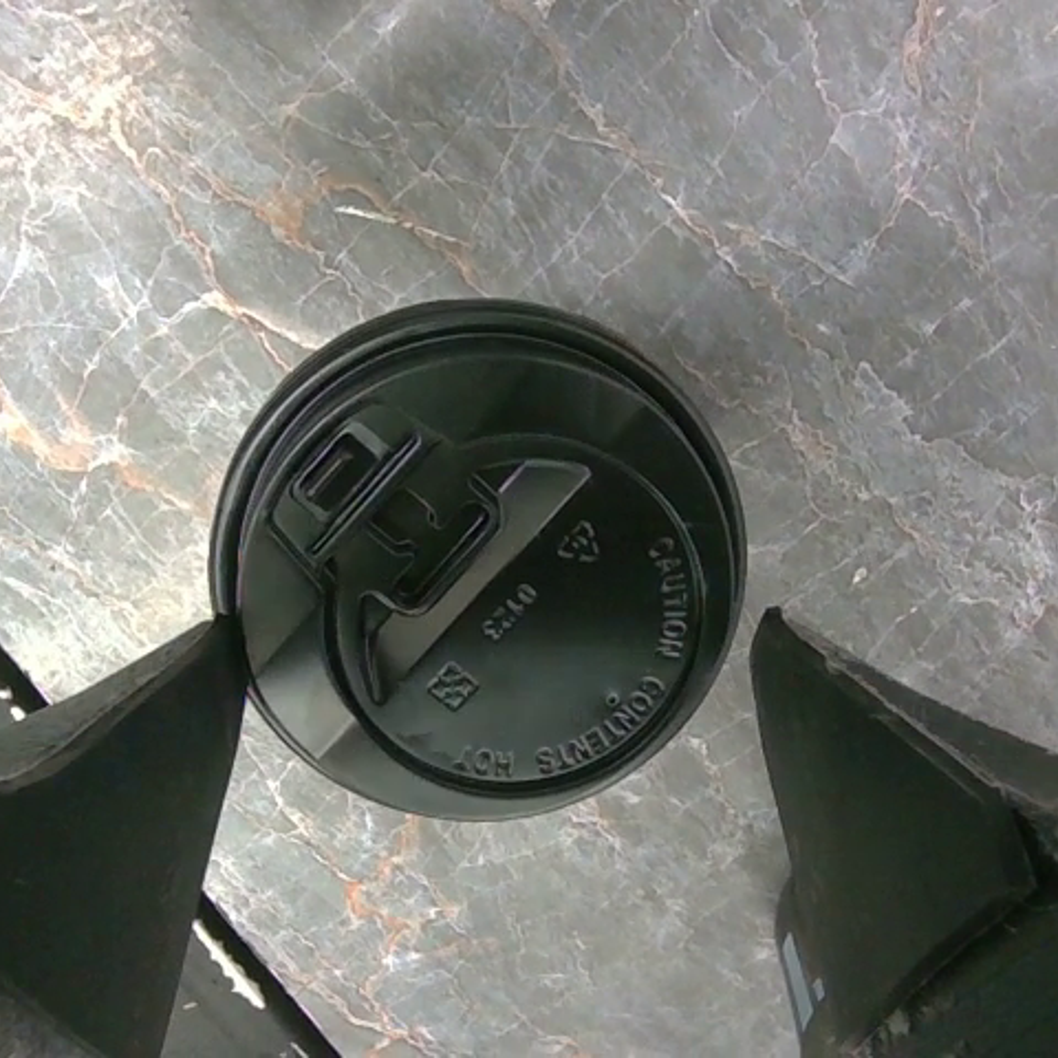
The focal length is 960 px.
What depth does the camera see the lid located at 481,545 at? Roughly 14.7 cm.
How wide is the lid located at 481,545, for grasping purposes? 8.3 cm or so.
